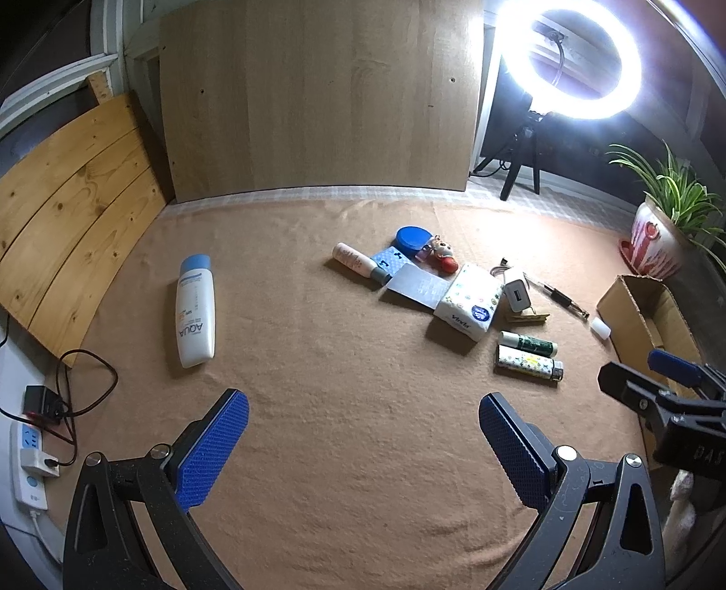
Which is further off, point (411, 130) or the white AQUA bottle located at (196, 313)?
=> point (411, 130)
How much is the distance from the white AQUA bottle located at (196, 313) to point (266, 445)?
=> 14.6 cm
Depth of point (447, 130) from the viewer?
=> 38.6 cm
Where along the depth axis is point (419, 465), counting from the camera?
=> 19.2 cm
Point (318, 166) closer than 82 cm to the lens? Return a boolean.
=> true
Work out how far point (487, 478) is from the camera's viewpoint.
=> 18.2 cm
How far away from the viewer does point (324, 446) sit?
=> 20.0 cm
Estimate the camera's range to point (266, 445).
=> 19.7 cm
